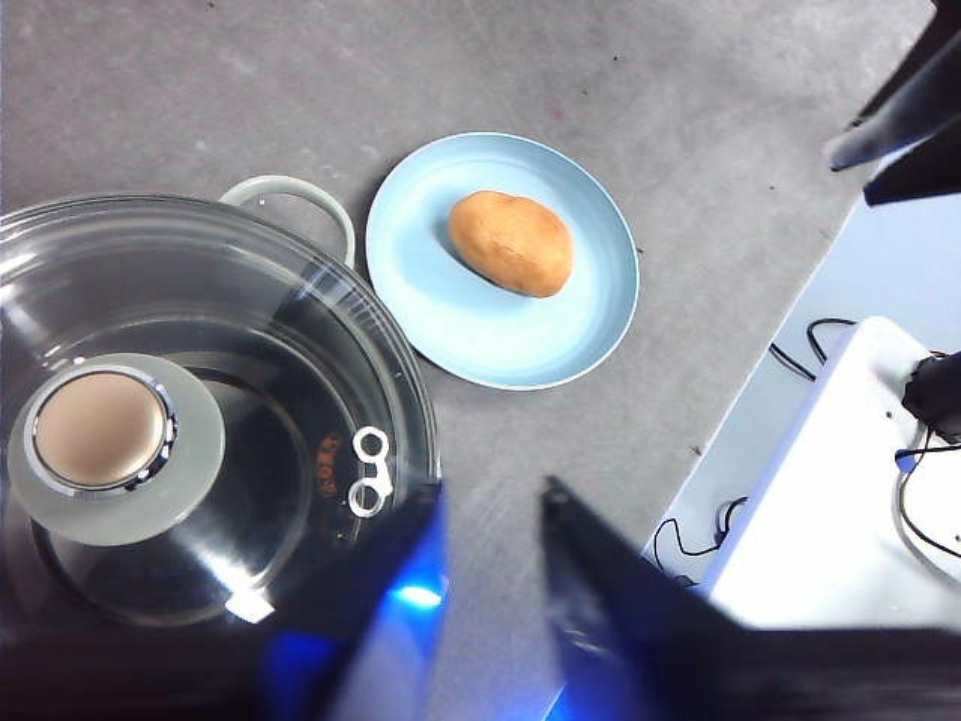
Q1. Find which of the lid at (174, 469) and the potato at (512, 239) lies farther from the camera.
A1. the potato

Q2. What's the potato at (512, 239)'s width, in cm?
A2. 6.1 cm

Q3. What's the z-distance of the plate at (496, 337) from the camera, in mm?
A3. 481 mm

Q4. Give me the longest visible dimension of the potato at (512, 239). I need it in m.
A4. 0.091 m

